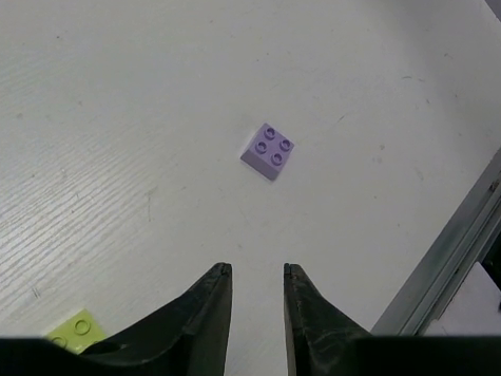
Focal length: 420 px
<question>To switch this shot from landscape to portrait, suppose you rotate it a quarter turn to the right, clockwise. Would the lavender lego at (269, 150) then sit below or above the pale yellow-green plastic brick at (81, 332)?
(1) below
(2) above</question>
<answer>(1) below</answer>
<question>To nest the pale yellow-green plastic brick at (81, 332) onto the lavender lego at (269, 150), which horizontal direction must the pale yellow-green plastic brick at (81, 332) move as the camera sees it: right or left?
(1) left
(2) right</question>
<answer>(2) right</answer>
